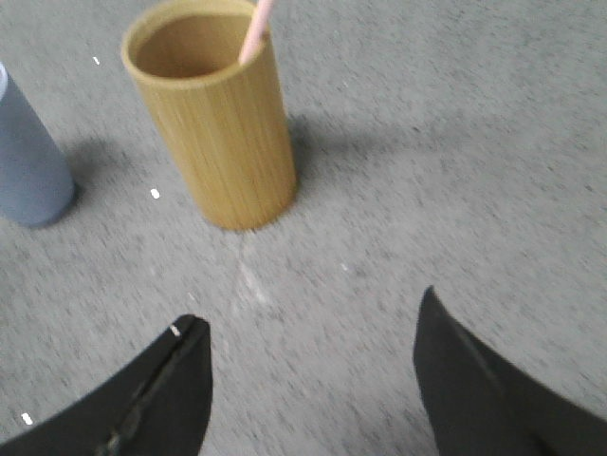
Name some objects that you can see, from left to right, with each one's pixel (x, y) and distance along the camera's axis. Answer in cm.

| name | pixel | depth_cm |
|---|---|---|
| blue-gray cup | [37, 186] | 33.4 |
| bamboo cup | [222, 122] | 25.3 |
| pink stick | [261, 14] | 23.4 |

